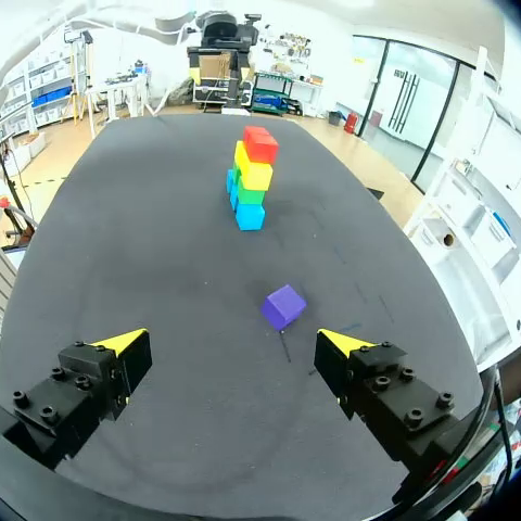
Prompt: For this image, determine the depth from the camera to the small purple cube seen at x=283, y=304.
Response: roughly 21.1 centimetres

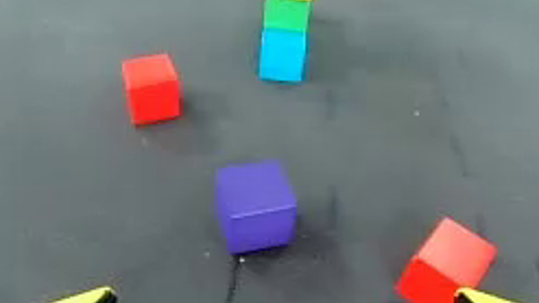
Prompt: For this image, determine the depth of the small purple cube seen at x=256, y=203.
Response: roughly 19.7 centimetres

